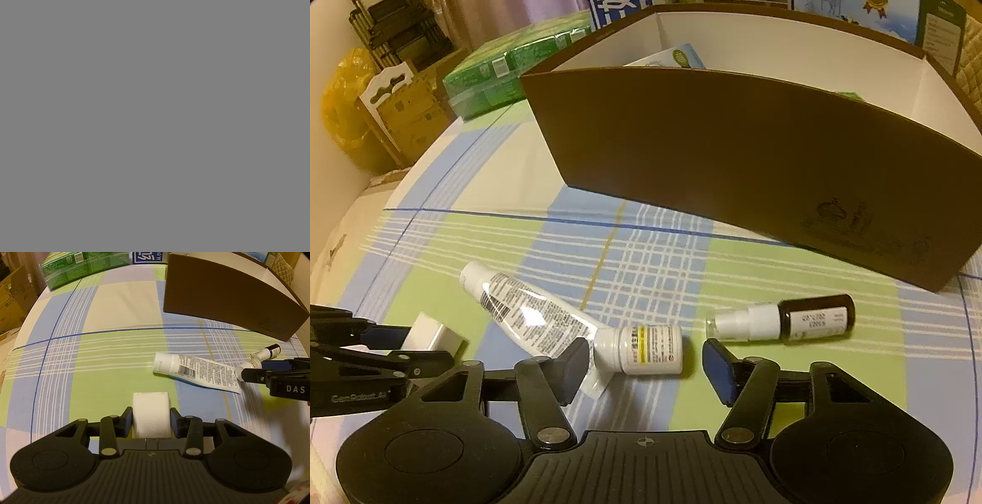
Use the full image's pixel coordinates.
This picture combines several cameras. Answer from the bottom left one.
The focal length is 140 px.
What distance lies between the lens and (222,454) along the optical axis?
54 mm

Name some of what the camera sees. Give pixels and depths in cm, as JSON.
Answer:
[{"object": "green package", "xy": [81, 267], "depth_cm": 29.3}, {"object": "white tube", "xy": [196, 371], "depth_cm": 18.8}, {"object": "checked tablecloth", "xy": [108, 360], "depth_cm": 21.0}]

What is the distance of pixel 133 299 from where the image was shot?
275mm

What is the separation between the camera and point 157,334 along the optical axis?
23.5cm

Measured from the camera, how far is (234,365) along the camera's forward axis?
213 millimetres

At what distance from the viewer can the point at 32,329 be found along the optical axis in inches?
9.48

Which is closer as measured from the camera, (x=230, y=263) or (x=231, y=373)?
(x=231, y=373)

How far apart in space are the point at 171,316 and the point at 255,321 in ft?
0.605

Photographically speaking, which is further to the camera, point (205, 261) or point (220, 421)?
point (205, 261)

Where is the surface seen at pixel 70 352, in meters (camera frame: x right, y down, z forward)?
(-0.136, -0.039, 0.215)

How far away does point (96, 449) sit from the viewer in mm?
149

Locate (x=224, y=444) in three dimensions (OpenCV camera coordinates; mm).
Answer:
(37, 35, 61)

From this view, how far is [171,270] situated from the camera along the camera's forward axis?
0.175 m

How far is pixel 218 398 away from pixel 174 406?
6.5 centimetres

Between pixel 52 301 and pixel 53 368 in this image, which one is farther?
pixel 52 301

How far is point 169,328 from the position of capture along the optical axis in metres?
0.242

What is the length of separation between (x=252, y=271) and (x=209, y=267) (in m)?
0.335

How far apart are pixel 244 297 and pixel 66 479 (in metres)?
0.306
